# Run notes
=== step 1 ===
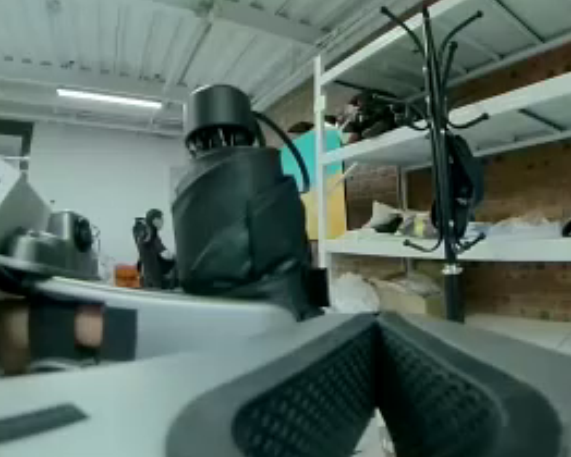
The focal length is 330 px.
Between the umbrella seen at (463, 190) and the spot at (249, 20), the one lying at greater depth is the spot at (249, 20).
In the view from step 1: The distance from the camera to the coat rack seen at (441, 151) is 0.76 meters.
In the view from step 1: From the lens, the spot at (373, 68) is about 1.40 meters away.
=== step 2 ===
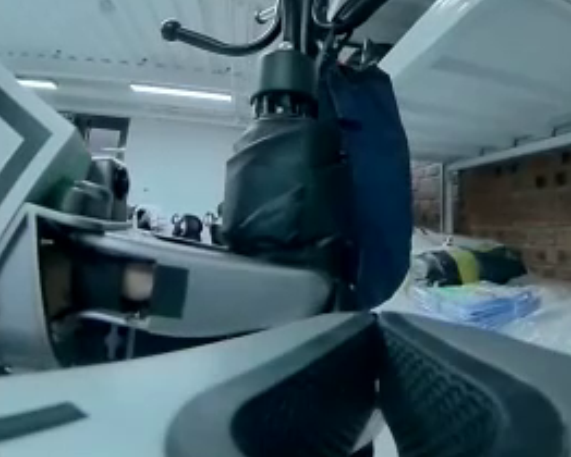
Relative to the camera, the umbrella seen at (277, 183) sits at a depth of 0.15 meters.
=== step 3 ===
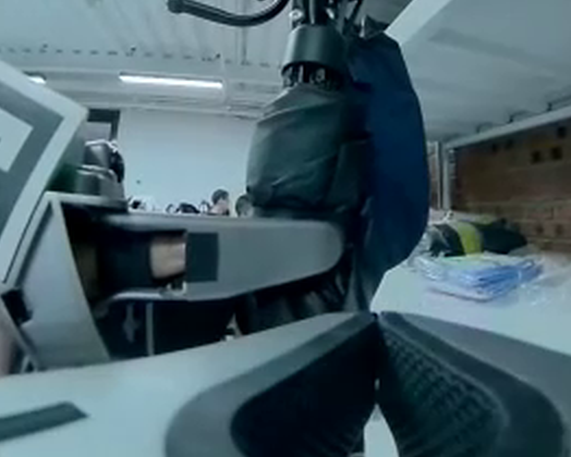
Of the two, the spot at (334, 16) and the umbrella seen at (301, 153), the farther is the spot at (334, 16).
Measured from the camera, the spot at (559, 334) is 0.27 meters away.
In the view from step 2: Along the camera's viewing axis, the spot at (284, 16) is 0.26 meters out.
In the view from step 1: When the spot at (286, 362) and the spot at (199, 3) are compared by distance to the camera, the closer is the spot at (286, 362).
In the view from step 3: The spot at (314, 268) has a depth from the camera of 0.15 meters.
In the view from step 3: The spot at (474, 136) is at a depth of 0.99 meters.
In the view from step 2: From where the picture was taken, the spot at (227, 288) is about 0.13 meters away.
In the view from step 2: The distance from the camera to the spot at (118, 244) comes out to 0.13 meters.
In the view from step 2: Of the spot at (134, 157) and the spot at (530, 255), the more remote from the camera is the spot at (134, 157).
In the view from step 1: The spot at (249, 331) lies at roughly 0.13 meters from the camera.
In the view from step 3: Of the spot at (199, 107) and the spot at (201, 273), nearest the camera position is the spot at (201, 273).
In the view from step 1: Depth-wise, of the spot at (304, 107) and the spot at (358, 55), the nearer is the spot at (358, 55).
